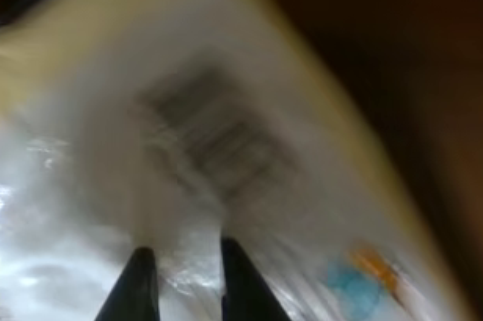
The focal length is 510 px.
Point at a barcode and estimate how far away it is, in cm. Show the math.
Position in the image: (234, 152)
Edges: (177, 74), (258, 185)
Span in the image = sqrt((258 - 177)^2 + (185 - 74)^2) = 137 px
Actual span: about 3.1 cm
Depth = focal length * actual span / span in the image = 510 * 3.1 / 137 = 11.5 cm
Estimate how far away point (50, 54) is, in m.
0.107
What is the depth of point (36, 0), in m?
0.111
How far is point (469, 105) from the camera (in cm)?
11.6
